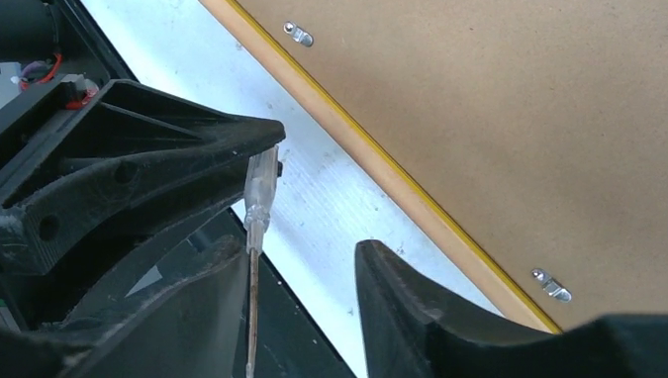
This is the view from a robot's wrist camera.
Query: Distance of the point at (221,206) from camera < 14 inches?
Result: Yes.
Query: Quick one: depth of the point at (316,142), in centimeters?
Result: Looks like 30.7 centimeters.
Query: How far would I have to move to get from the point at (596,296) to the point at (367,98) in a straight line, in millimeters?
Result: They're about 169 millimeters apart.
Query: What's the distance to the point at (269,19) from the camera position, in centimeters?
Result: About 28.6 centimeters from the camera.
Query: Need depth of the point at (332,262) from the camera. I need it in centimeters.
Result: Somewhere near 33.0 centimeters.
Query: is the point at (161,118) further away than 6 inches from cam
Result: Yes.
